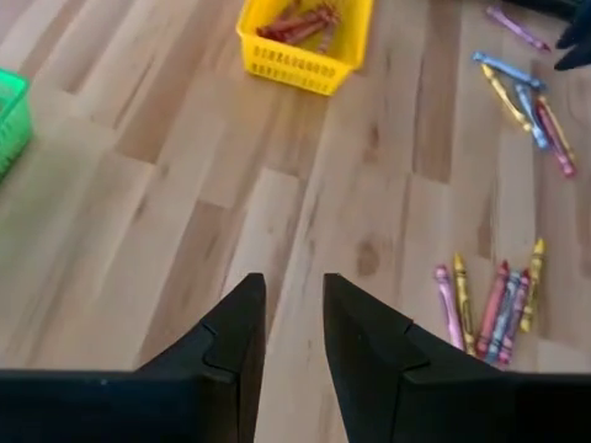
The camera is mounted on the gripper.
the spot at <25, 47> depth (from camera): 35.1 centimeters
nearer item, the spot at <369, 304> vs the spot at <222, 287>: the spot at <369, 304>
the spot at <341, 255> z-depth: 34.1 centimeters
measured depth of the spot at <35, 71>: 34.3 centimeters
